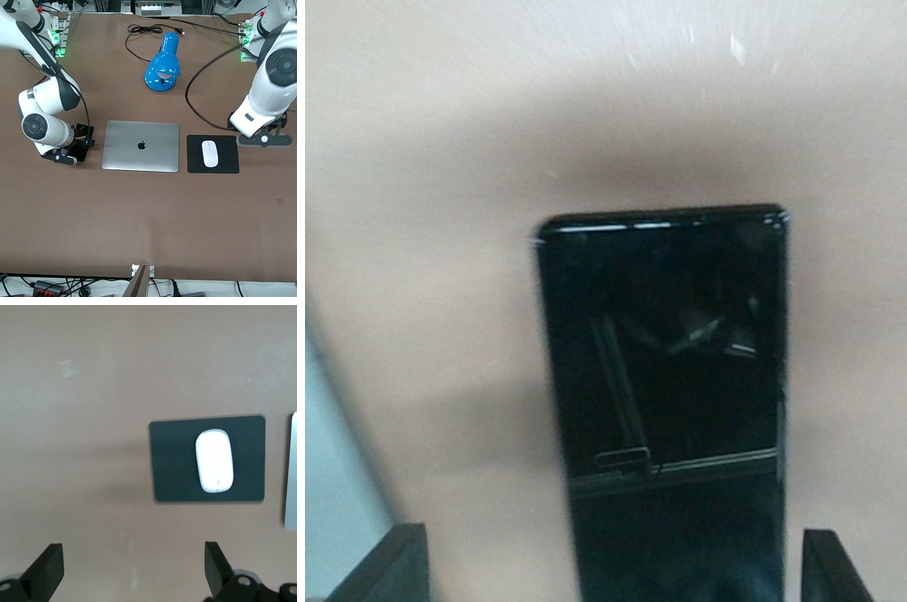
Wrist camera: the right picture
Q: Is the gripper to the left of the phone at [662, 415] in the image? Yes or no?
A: Yes
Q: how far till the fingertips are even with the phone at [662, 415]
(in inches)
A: 1.0
